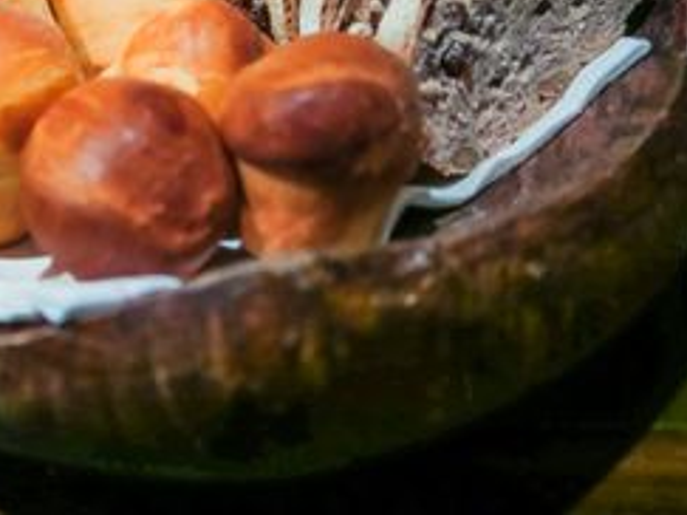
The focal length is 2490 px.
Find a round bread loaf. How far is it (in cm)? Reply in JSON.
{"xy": [320, 142], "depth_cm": 71.3}
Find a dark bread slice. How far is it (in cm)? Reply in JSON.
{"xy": [513, 4], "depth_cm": 78.6}
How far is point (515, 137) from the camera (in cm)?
79.5
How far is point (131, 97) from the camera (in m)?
0.73
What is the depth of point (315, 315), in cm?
68.7
